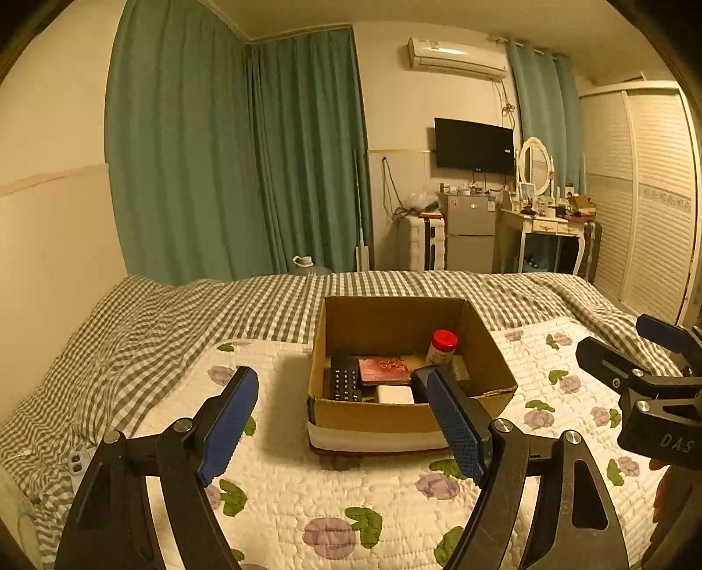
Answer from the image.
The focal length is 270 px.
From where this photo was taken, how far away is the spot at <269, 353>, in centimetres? about 42.4 cm
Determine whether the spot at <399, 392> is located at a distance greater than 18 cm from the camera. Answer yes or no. yes
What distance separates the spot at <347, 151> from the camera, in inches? about 79.2 in
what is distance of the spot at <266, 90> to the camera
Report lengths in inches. about 70.0 in
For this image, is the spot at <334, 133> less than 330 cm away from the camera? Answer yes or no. yes
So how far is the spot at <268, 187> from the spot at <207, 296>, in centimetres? about 178.7 cm
